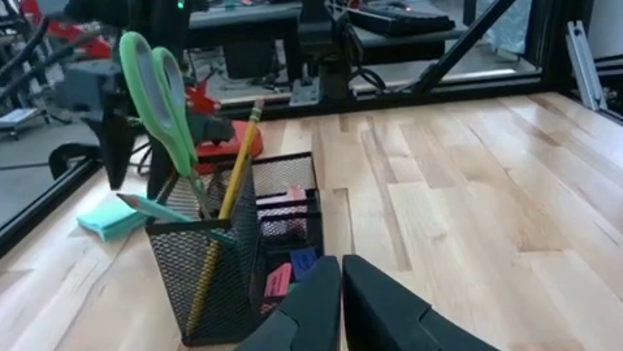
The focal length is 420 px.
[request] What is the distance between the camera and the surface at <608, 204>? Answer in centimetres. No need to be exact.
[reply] Depth: 40 centimetres.
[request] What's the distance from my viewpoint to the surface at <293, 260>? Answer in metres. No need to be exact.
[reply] Somewhere near 0.34 metres.
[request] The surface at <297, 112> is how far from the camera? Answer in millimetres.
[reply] The camera is 708 millimetres from the surface at <297, 112>.
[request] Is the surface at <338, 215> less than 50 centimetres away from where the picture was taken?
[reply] yes
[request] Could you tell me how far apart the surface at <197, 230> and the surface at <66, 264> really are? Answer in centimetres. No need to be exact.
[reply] I get 23 centimetres.
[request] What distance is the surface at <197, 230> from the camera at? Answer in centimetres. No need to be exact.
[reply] It's roughly 25 centimetres from the lens.
